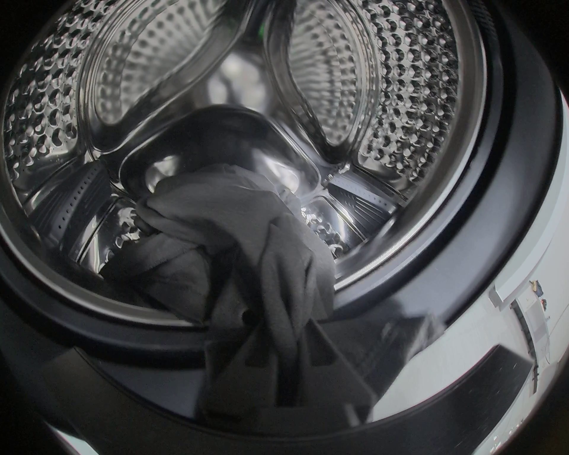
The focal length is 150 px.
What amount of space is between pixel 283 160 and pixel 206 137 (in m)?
0.136

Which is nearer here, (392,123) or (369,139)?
(392,123)

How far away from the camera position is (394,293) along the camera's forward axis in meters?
0.099

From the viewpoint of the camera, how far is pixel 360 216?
23.6 centimetres

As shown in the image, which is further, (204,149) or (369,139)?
(369,139)

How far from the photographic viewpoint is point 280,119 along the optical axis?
0.207 meters

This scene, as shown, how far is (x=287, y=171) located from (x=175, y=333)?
28.8 cm

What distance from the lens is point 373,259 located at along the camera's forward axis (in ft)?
0.388

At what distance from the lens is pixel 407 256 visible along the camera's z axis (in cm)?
10.3

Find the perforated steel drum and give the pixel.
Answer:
(409, 89)

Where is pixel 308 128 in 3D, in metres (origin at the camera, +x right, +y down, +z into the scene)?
(0.044, -0.171, 0.236)

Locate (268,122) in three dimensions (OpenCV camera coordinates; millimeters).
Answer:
(-23, -159, 204)

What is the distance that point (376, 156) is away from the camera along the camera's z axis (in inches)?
9.65

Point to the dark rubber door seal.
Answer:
(463,237)

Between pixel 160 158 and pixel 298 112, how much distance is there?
0.728 ft

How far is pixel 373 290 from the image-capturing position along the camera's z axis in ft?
0.343

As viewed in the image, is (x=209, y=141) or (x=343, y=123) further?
(x=343, y=123)

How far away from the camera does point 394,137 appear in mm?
201

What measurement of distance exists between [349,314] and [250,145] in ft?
0.840
